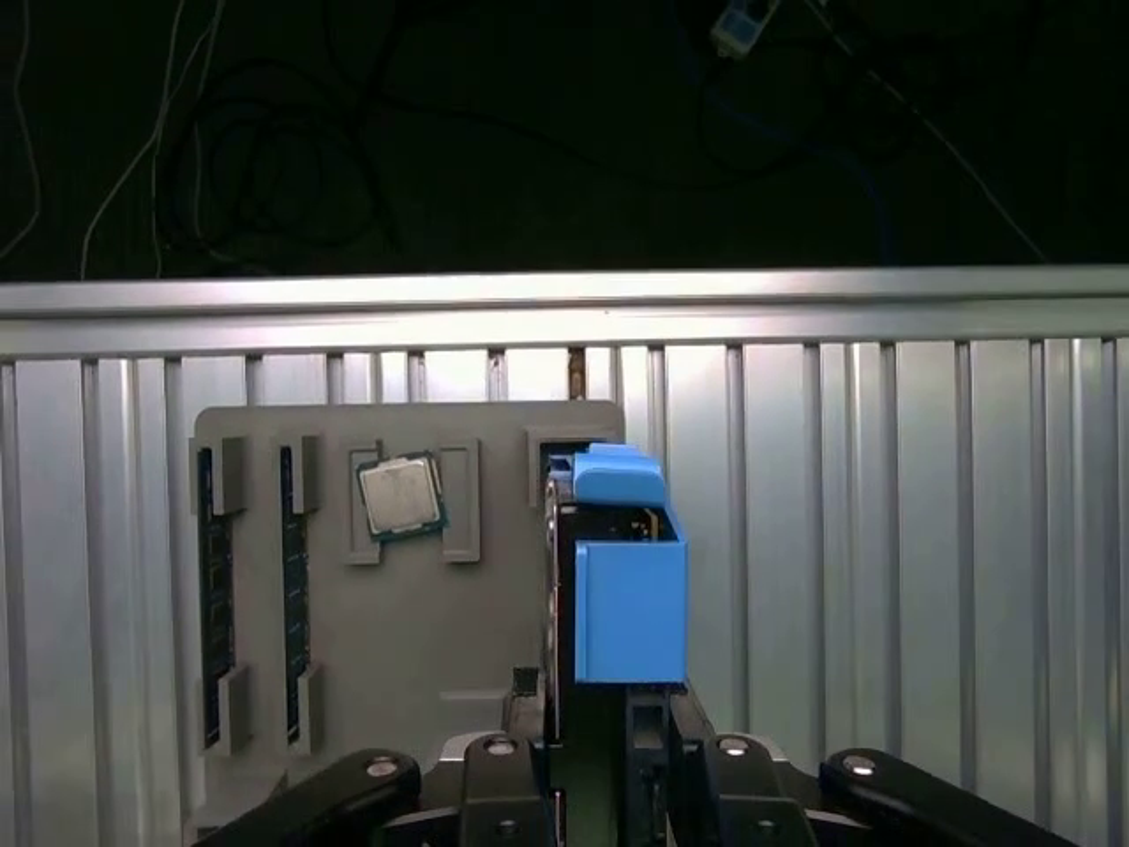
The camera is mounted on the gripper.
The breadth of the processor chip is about 3.6 cm.
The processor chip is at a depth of 32.6 cm.
